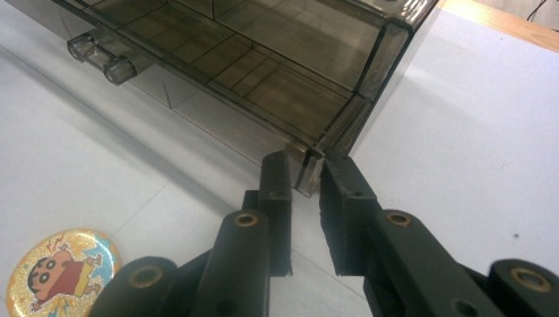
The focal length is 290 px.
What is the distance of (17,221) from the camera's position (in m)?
0.144

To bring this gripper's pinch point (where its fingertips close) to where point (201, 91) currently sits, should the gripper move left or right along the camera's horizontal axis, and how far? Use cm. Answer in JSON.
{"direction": "left", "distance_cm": 3.7}

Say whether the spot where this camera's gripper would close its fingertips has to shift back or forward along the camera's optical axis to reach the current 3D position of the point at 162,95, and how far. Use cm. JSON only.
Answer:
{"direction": "forward", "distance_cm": 2.2}

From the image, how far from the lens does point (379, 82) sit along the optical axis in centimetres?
9.8

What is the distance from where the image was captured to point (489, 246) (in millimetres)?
159

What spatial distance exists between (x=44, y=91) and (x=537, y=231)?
0.320 meters

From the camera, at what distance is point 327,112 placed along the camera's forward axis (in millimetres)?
184

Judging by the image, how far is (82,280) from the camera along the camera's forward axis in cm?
12.7

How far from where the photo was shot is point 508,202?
176mm

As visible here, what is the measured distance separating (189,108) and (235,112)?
36mm

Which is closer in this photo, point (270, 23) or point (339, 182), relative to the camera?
point (339, 182)

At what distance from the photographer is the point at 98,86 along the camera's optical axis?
0.643 feet

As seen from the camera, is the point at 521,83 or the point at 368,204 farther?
the point at 521,83

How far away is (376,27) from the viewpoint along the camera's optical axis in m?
0.088

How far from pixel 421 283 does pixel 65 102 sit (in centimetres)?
22.2

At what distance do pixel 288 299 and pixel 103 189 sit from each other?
0.375 feet

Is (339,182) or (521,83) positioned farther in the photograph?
(521,83)

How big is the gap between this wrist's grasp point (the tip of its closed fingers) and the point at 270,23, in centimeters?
6.1

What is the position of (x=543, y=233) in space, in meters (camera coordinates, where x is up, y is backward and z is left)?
(-0.044, -0.166, -0.155)

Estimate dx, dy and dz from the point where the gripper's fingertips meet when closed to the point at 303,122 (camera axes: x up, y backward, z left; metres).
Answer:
(0.030, -0.075, -0.007)

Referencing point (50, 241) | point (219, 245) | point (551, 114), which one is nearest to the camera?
point (219, 245)

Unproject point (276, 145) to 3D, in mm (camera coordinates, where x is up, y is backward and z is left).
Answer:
(4, -98, 1)

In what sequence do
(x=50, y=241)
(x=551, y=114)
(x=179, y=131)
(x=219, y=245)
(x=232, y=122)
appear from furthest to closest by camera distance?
1. (x=551, y=114)
2. (x=179, y=131)
3. (x=50, y=241)
4. (x=232, y=122)
5. (x=219, y=245)

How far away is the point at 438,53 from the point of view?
9.91 inches

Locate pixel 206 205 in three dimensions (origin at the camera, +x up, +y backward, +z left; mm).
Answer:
(-26, -158, 40)

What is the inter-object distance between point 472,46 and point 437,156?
0.145 metres

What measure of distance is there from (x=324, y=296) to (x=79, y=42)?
0.519 ft
